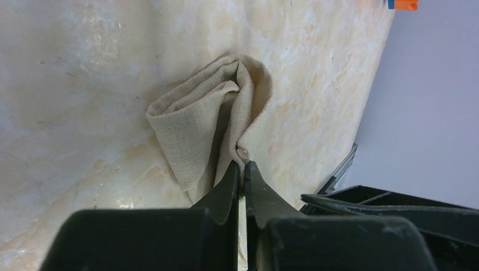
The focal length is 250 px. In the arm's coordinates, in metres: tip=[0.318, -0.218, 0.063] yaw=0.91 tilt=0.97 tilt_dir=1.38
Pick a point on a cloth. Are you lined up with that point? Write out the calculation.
Cloth: at (207, 118)
Going straight down, the gripper lands at: (209, 152)
Offset right in the picture ~ -0.004 m
Offset up in the picture ~ 0.028 m
Picture right, in the arm's axes = (cos(yaw), sin(yaw)) = (cos(0.91), sin(0.91)) = (0.614, 0.790)
Picture up, in the arm's axes = (-sin(yaw), cos(yaw)) = (-0.790, 0.614)
Move = offset right * picture right + offset up * picture up = -0.004 * (0.614, 0.790) + 0.028 * (-0.790, 0.614) = (-0.025, 0.014) m
Target = tip + move = (0.318, -0.218) + (-0.025, 0.014) = (0.293, -0.204) m
Length of the move = sqrt((-0.025)**2 + 0.014**2) = 0.029 m
Lined up (within 0.02 m)? 0.029 >= 0.02, so no
